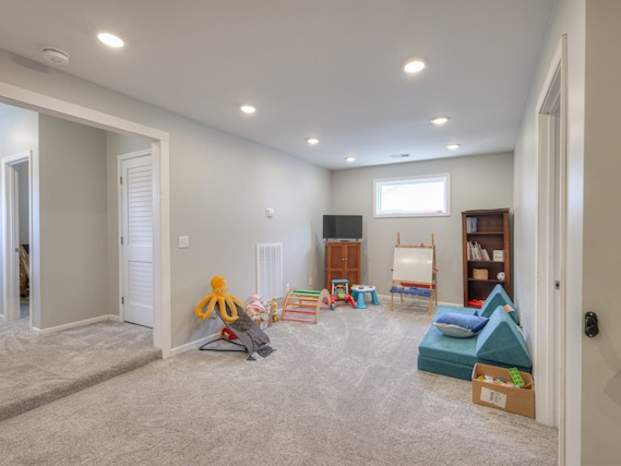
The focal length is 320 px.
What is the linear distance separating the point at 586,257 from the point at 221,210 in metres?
3.51

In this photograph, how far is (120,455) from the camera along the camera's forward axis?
73.2 inches

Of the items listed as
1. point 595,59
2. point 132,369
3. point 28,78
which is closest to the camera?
point 595,59

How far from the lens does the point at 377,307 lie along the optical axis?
5.30m

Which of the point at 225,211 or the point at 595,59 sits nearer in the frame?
the point at 595,59

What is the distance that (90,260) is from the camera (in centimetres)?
412

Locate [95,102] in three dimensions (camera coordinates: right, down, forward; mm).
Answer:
(-1756, -1070, 2650)

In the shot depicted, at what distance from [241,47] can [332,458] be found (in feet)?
8.45

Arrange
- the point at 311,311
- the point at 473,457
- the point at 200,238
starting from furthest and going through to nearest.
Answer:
the point at 311,311 > the point at 200,238 > the point at 473,457

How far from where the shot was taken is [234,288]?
4098mm

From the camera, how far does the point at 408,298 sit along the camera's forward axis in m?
5.67

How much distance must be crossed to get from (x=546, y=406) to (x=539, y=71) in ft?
7.27

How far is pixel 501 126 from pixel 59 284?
214 inches

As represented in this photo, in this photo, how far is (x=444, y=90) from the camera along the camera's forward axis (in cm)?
274

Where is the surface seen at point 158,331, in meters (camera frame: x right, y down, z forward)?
(-1.51, 0.98, 3.22)

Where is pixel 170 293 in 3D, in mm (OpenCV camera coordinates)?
(-1414, 608, 3275)

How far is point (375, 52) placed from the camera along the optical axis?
2.17 metres

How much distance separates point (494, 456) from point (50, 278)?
452 centimetres

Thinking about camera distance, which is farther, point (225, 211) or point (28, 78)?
point (225, 211)

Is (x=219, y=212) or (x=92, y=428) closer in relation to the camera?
(x=92, y=428)

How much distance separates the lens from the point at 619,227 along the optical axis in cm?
104

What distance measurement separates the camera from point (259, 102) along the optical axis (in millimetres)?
3029

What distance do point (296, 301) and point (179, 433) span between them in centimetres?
306
